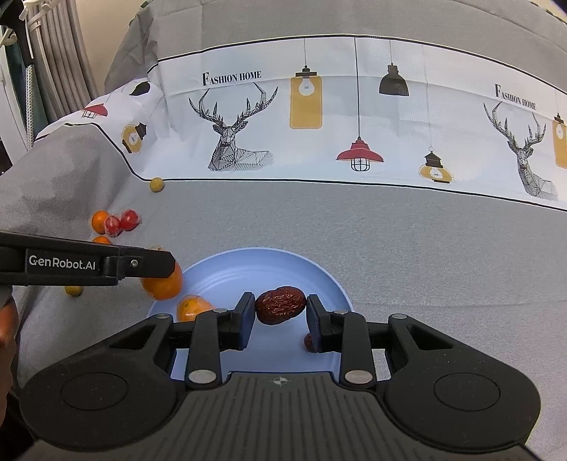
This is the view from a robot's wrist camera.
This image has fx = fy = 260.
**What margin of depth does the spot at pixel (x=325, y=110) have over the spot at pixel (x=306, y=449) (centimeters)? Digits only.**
40.5

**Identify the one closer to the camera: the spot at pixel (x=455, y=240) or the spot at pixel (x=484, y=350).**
spot at pixel (x=484, y=350)

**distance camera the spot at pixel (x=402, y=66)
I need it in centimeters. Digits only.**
37.7

